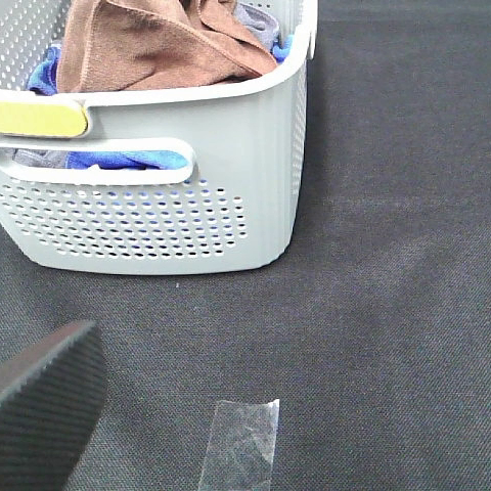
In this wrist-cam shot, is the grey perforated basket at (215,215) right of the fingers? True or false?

false

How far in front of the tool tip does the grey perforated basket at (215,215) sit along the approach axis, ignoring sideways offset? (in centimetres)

23.6

